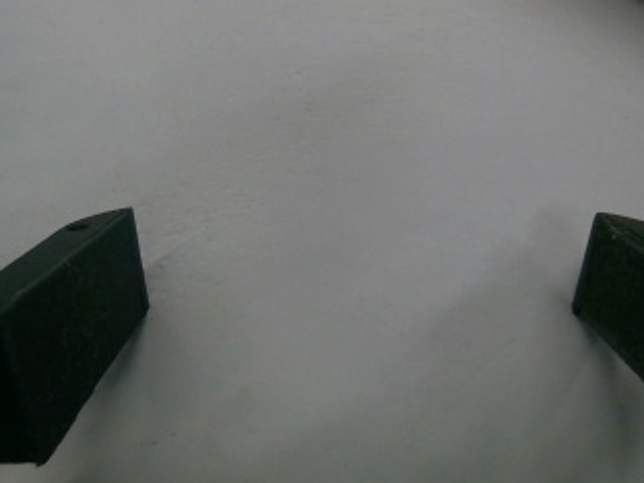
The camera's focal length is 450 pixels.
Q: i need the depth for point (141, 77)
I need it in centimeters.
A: 12.4cm
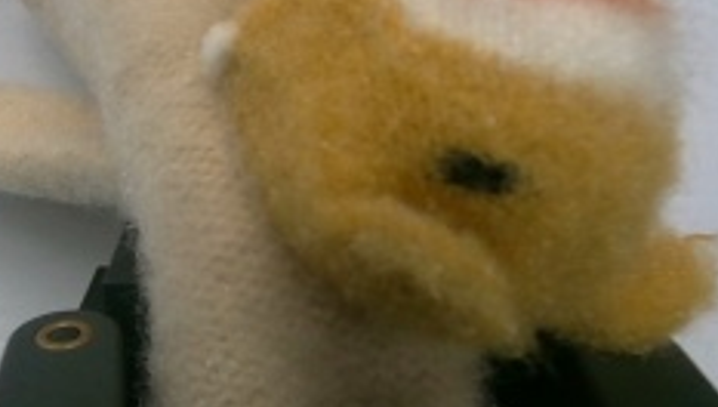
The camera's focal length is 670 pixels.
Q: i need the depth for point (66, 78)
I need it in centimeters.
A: 12.8cm
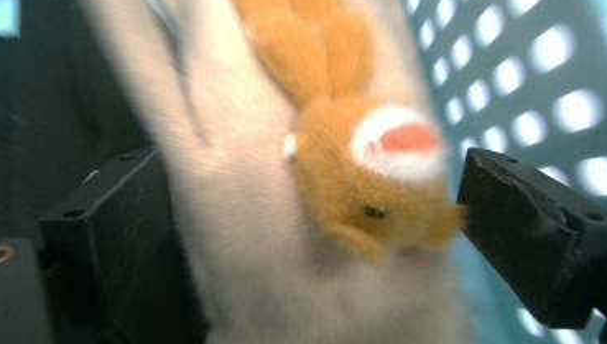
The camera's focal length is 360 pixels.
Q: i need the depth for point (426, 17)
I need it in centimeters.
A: 12.2cm
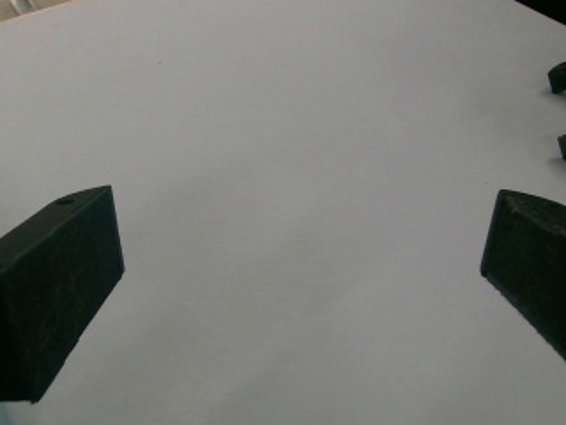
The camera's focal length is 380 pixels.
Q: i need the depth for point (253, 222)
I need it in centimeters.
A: 23.5cm
